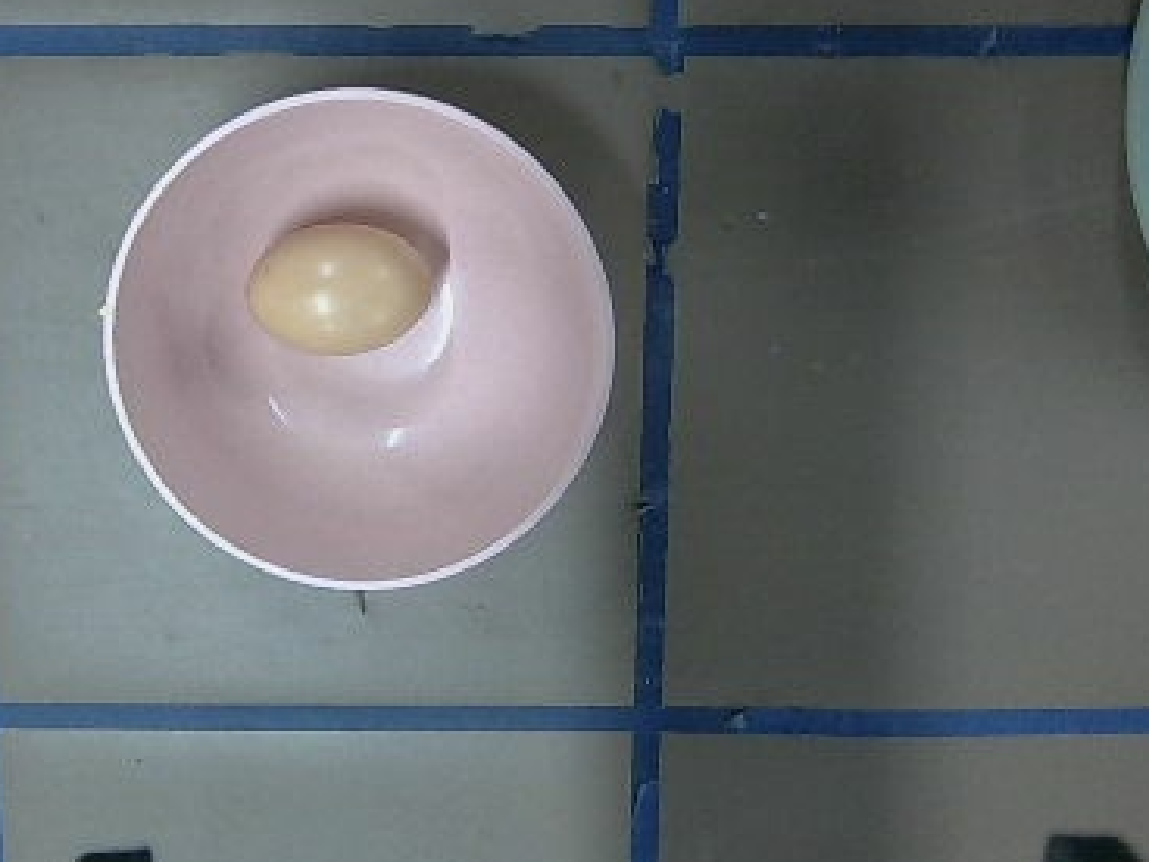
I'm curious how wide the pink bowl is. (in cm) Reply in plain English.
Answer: Probably around 14.8 centimeters.
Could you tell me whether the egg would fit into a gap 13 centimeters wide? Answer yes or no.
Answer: yes
